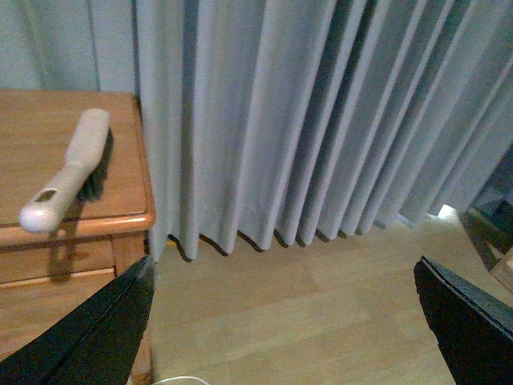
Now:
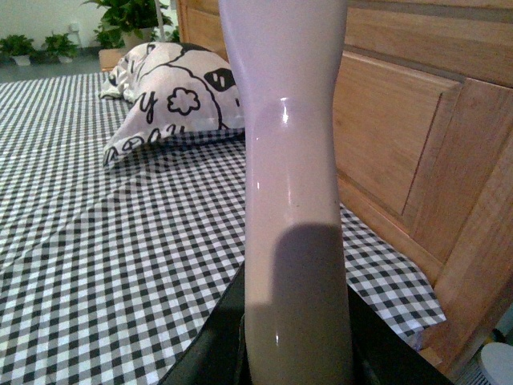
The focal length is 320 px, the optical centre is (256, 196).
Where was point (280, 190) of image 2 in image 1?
moved
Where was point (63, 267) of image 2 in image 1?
out of view
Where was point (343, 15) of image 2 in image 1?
moved
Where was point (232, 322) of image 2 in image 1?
on the gripper
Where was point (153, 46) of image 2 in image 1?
out of view
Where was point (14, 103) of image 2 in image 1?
out of view
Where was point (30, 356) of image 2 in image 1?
out of view
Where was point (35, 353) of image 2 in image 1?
out of view
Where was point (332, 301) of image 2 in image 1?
on the gripper
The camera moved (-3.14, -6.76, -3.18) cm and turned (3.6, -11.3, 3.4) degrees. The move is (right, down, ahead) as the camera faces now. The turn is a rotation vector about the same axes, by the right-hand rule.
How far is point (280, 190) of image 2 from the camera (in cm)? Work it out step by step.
In image 1: it moved, so can't triangulate
Depth ≈ 7.4 cm
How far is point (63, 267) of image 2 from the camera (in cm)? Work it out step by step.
In image 1: out of view, so can't triangulate
Depth ≈ 44.7 cm
